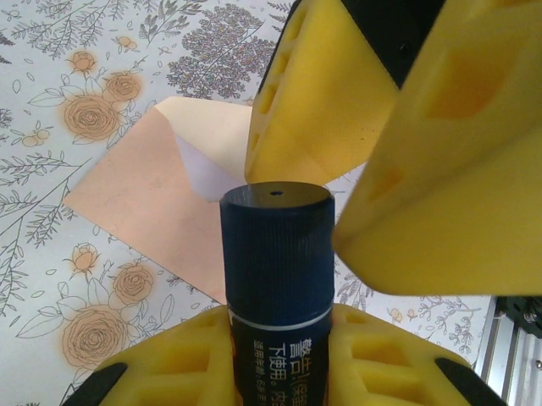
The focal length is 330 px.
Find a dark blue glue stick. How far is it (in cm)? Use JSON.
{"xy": [275, 255], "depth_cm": 6.2}
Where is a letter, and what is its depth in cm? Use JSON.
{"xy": [204, 177], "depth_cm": 29.1}
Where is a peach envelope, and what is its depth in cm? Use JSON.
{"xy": [145, 204], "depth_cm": 26.3}
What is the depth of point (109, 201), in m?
0.254
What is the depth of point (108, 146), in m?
0.269
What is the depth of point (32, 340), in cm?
20.9
